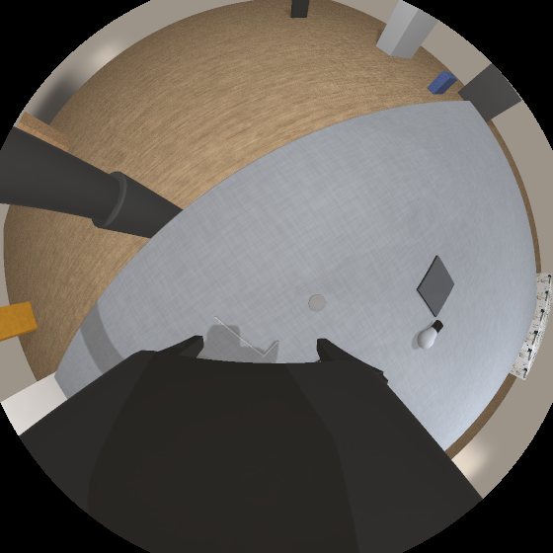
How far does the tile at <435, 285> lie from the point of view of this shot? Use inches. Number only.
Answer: 8.3
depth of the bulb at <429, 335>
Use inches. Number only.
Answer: 7.7
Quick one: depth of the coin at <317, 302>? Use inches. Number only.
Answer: 8.3
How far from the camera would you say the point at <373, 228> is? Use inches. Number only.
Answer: 8.2
